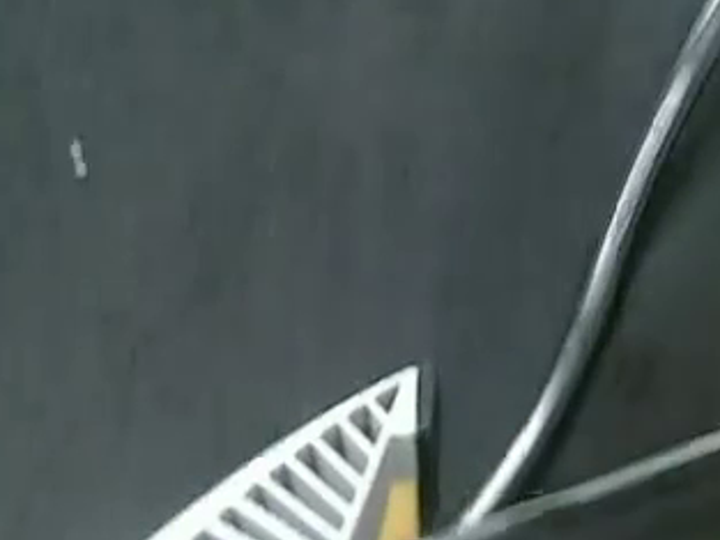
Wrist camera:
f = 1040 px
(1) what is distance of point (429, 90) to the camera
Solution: Approx. 6.4 inches
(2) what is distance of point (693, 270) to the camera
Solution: Approx. 5.7 inches
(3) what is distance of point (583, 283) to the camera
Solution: Approx. 5.9 inches
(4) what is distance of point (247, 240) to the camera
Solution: Approx. 6.7 inches
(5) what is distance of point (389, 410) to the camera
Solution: Approx. 4.7 inches
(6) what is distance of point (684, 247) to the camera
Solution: Approx. 5.7 inches
